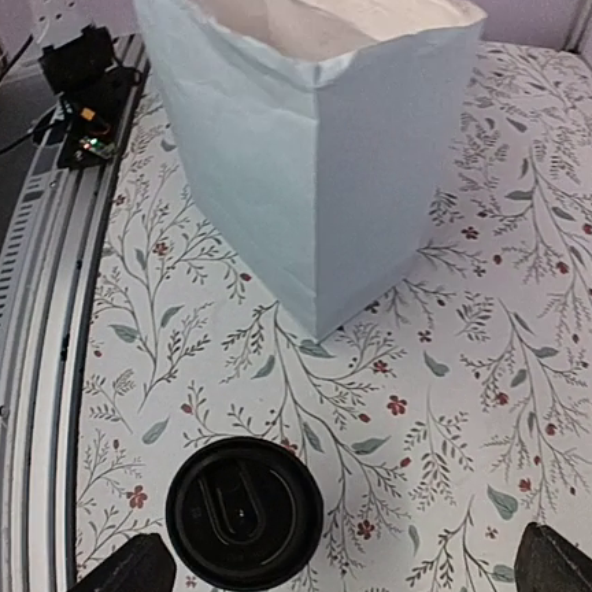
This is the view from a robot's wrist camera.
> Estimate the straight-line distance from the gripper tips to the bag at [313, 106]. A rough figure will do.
I'd put it at 7in.
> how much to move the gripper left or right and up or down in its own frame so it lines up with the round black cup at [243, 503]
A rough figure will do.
Move 2in left and 4in down.
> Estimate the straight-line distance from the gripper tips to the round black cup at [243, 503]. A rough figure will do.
I'd put it at 6in.
